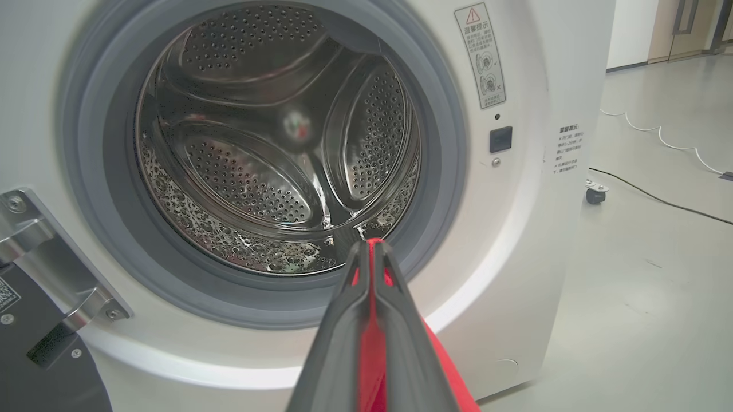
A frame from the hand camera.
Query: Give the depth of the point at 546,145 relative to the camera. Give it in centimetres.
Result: Around 24.4 cm
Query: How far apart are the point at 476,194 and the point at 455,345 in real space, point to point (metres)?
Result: Around 0.198 m
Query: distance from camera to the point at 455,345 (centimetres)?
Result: Around 34.7 cm
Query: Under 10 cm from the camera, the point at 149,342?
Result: No
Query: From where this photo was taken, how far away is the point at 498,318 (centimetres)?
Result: Around 34.1 cm
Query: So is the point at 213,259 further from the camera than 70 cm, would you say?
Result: No
